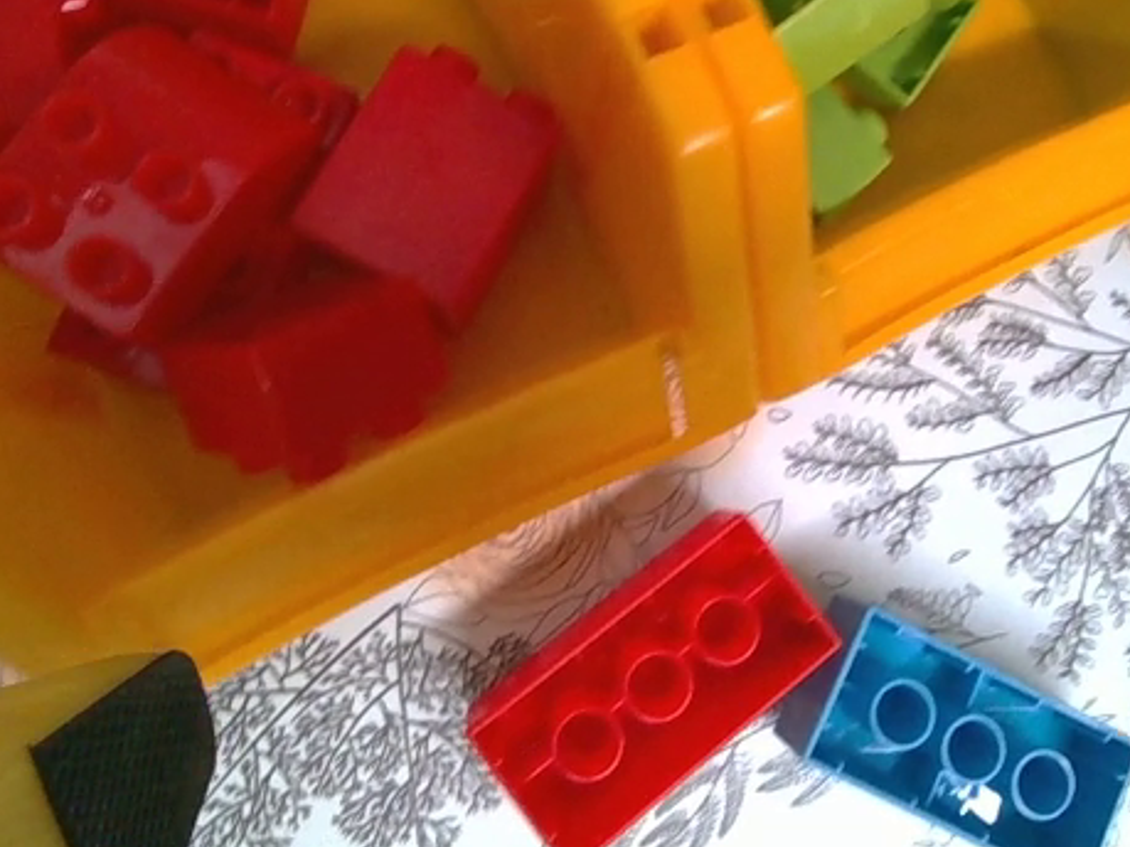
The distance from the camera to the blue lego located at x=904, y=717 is 7 in.
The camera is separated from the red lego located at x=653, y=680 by 7 in.
